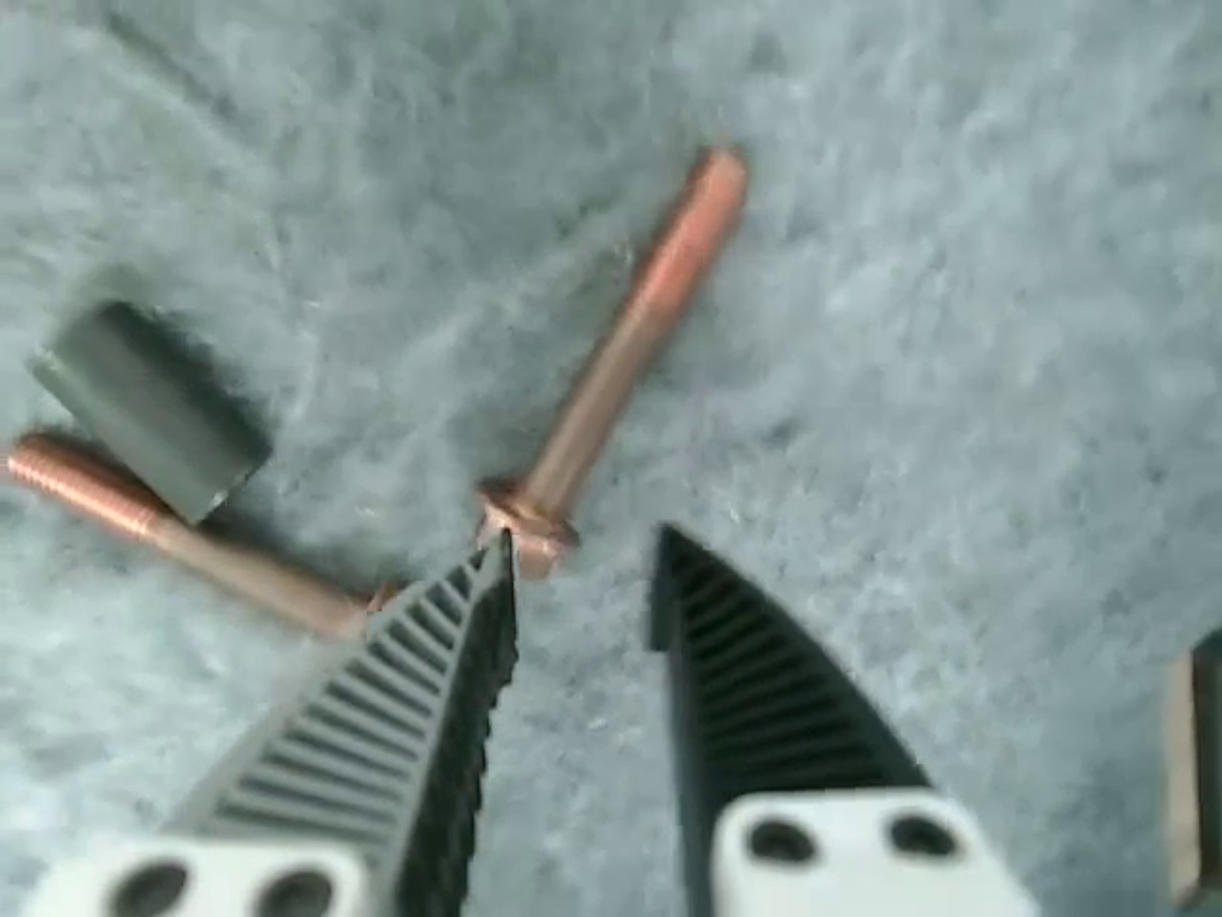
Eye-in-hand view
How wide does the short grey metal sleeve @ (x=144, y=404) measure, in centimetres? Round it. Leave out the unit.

2

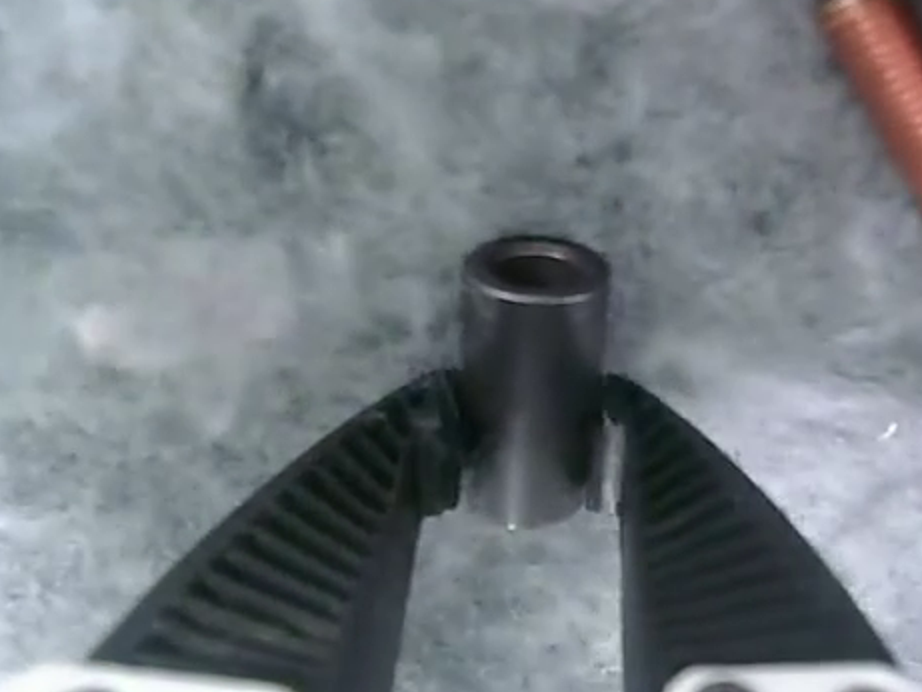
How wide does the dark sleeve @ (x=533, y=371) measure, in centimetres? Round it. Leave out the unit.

2

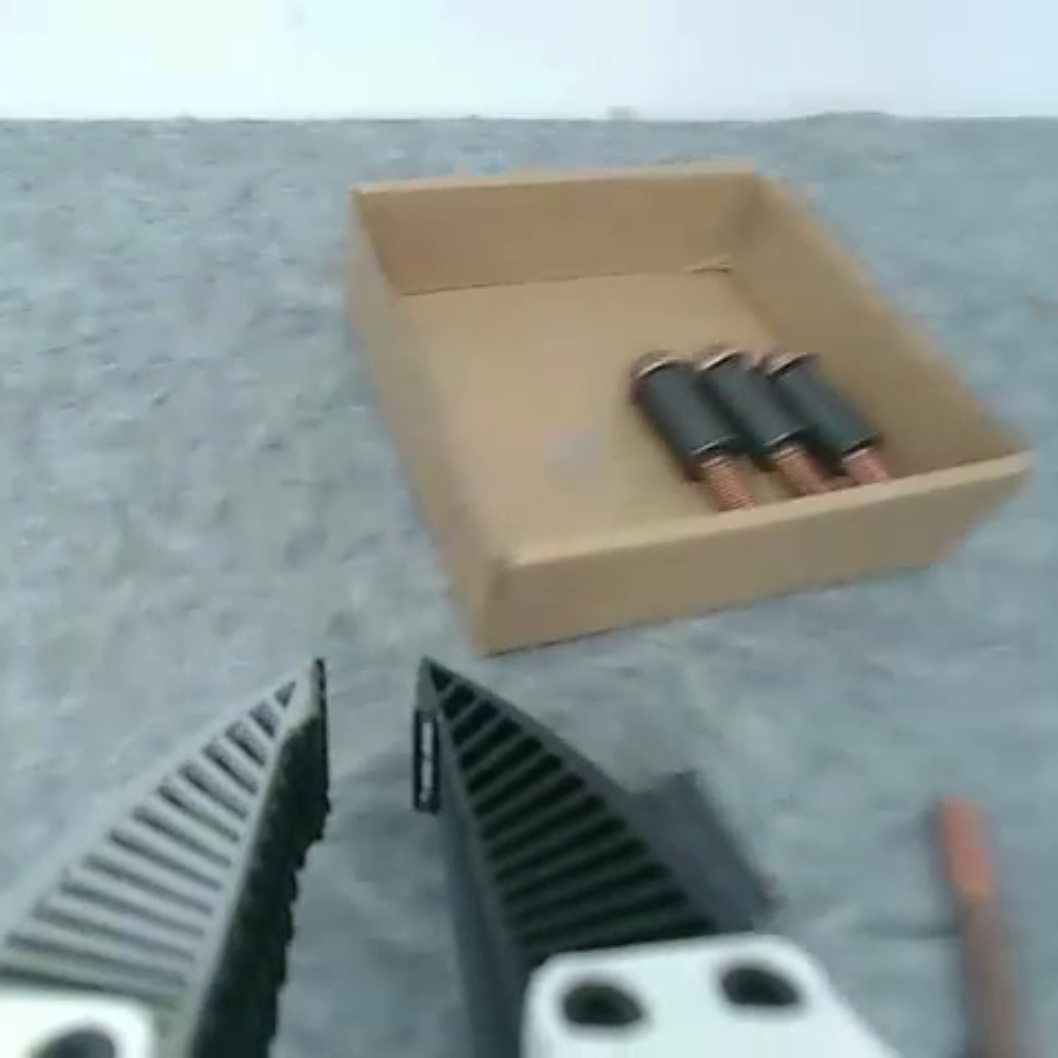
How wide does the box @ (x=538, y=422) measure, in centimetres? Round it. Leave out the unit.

14

